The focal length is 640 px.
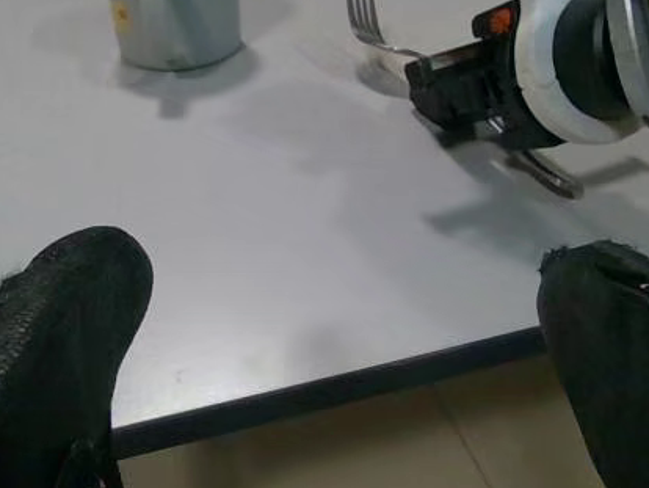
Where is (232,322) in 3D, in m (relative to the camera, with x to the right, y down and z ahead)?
(-0.032, 0.027, 0.226)

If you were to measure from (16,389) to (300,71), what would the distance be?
0.326m

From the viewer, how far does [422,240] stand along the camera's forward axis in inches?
10.05

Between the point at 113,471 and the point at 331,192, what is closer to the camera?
the point at 113,471

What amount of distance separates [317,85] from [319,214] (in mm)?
115

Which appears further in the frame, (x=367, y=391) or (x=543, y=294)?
(x=367, y=391)

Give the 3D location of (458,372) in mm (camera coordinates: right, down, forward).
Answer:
(45, 43, 220)

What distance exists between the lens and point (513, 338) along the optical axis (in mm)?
219

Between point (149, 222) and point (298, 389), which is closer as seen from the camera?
point (298, 389)

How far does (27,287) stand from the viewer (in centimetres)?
7.4

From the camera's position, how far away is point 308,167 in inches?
11.59

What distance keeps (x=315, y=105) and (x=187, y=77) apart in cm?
8.2

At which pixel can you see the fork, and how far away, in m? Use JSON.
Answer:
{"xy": [366, 24], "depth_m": 0.408}

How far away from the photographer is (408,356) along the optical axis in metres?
0.214

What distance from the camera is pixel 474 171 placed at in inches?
11.42

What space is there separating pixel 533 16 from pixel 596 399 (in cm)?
15.9

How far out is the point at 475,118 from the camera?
26.9 centimetres

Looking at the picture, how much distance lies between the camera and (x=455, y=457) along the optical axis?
0.903 meters
